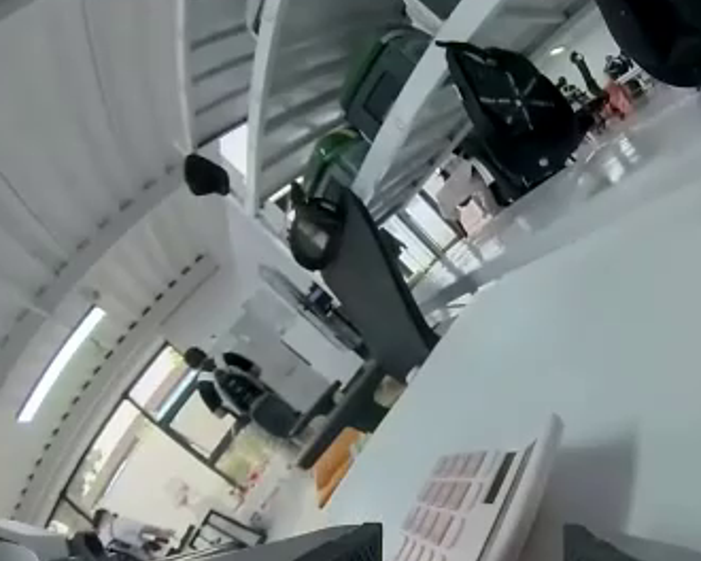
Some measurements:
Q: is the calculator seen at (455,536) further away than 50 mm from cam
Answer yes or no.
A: yes
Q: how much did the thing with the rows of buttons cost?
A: can't tell from the photo
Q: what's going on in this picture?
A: it's a tilted view across a white table with a pink and white calculator on it, in a bright room with people, chairs and big windows in the background.
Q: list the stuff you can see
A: calculator, white table, chairs, people, windows, ceiling light, gripper jaws
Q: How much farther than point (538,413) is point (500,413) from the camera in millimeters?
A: 37 mm, approximately.
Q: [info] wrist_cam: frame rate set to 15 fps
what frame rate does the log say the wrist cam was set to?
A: 15 fps
